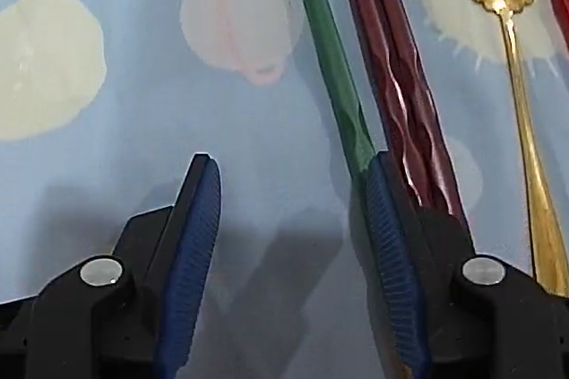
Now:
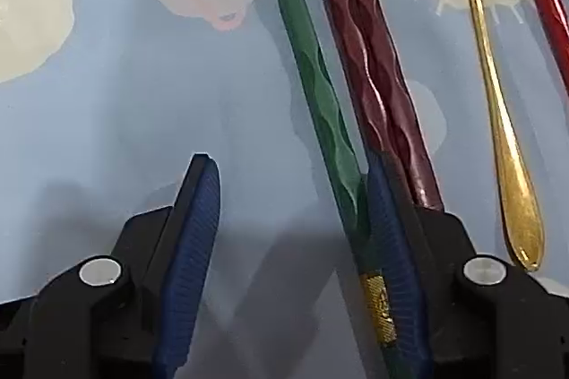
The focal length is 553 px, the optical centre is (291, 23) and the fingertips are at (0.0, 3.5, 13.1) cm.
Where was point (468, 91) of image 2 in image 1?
[504, 149]
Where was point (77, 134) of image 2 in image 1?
[109, 189]
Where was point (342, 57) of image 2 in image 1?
[383, 116]
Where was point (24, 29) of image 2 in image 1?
[51, 76]
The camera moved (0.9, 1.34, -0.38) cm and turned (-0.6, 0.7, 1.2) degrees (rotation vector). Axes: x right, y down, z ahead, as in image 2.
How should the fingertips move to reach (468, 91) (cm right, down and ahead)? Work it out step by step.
In image 1: (504, 149)
Lens distortion: too large to triangulate
Depth ≈ 15.1 cm
Right of the camera ≈ 5.0 cm
Down from the camera ≈ 1.9 cm
From the fingertips = (right, down, depth) - fingertips = (5.0, 1.9, 15.1) - (0.0, 3.5, 13.1) = (5.0, -1.6, 2.0) cm
If I closed now, would that point be between the fingertips? no
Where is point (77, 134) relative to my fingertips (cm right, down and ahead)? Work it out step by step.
In image 1: (109, 189)
Lens distortion: too large to triangulate
Depth ≈ 13.4 cm
Right of the camera ≈ -5.6 cm
Down from the camera ≈ 2.9 cm
From the fingertips = (right, down, depth) - fingertips = (-5.6, 2.9, 13.4) - (0.0, 3.5, 13.1) = (-5.6, -0.6, 0.3) cm
If I closed now, would that point be between the fingertips? no
